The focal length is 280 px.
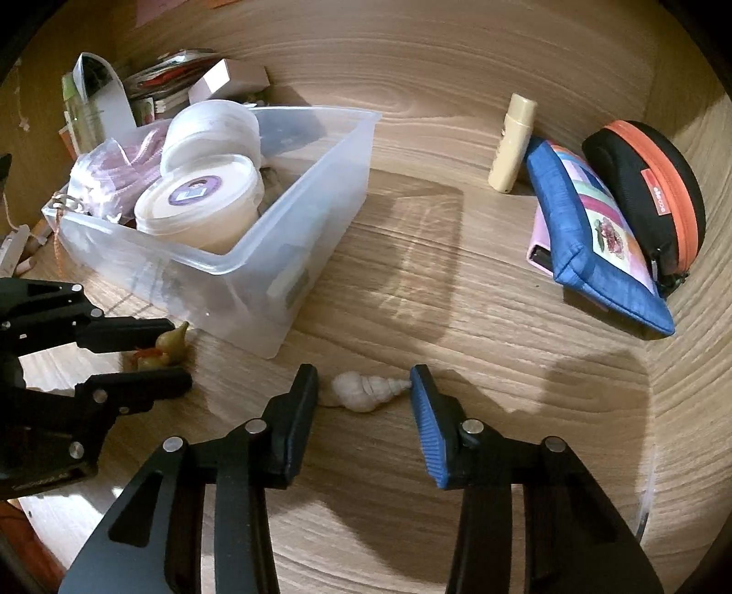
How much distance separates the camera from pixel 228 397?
0.117m

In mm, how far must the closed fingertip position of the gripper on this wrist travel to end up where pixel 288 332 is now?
46

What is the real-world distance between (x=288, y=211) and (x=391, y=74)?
0.238 meters

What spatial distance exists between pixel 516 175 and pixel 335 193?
0.612ft

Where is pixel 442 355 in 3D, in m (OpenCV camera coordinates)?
(0.039, 0.025, 0.134)

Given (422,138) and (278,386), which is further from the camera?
(422,138)

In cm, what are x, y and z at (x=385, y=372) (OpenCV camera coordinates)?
(1.0, 3.2, 12.8)

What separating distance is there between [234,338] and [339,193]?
0.094m

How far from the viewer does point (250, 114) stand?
12.6 centimetres

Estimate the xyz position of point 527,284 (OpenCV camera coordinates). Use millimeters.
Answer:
(109, -13, 165)

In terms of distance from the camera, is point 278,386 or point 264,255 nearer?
point 264,255

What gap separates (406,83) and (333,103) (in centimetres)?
8.5

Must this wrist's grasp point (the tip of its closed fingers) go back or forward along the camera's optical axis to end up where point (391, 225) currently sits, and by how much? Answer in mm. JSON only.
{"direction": "forward", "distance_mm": 64}

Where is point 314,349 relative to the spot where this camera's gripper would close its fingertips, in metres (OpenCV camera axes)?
(-0.025, -0.014, 0.005)

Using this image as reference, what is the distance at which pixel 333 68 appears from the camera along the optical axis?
0.727 feet

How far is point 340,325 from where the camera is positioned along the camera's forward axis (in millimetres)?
143

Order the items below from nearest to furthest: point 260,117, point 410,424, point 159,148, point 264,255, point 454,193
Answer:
point 264,255 < point 410,424 < point 159,148 < point 260,117 < point 454,193

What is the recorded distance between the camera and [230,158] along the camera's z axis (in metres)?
0.120

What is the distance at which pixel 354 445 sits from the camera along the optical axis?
10.7 centimetres

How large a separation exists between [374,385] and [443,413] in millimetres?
38

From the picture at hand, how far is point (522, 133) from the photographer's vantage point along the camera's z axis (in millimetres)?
178

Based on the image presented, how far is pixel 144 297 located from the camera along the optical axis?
141 mm

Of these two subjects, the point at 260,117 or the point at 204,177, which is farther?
the point at 260,117

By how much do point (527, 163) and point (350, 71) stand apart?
201mm

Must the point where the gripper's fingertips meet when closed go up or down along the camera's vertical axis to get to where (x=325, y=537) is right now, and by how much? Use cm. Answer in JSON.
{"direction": "down", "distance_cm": 5.5}

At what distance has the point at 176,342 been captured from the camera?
0.121 meters

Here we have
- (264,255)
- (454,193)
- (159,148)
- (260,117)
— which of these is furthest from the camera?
(454,193)
